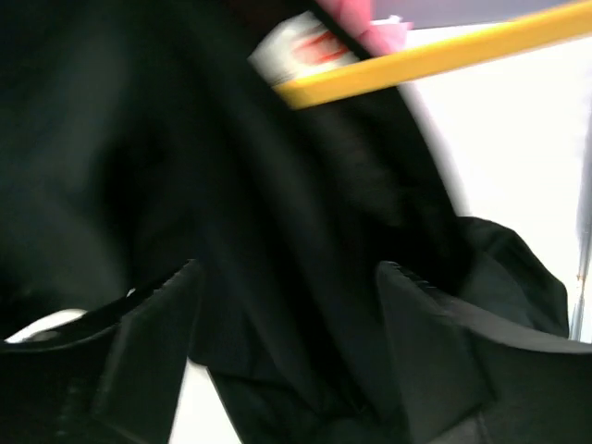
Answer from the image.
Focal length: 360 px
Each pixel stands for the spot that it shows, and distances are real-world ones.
Question: Measure point [565, 389] to point [162, 399], straight line.
Answer: About 97 mm apart.

Question: What's the distance to point [77, 392] from the camera position?
Answer: Close to 63 mm.

Question: What's nearer the camera in this picture, point [119, 334] or point [565, 389]?
Answer: Point [565, 389], I think.

Question: Now find how far point [511, 41] is from point [154, 399].
Answer: Looks like 167 mm.

Question: Okay, how far behind point [90, 336] does point [154, 399] sit?
Answer: 25 mm more distance.

